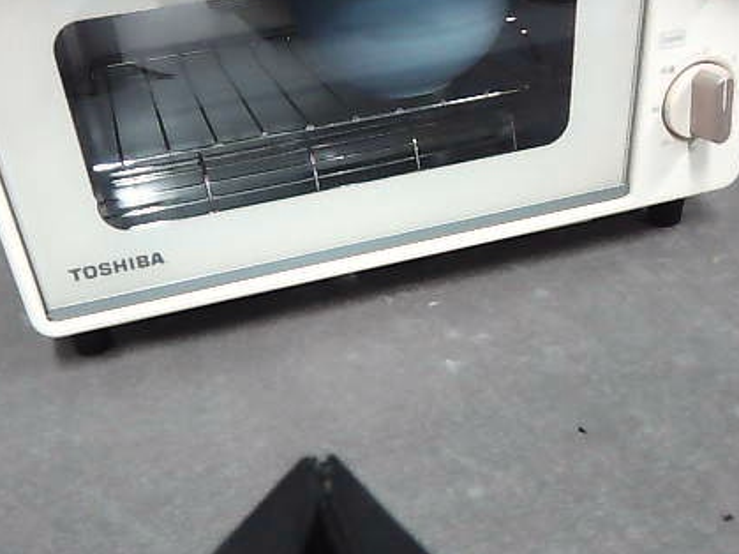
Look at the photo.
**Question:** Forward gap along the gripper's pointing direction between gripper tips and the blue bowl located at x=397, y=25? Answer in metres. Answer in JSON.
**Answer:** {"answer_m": 0.260}

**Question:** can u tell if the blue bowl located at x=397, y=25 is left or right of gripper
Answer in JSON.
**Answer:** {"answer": "right"}

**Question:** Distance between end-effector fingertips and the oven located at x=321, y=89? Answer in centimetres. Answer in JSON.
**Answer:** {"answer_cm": 26.1}

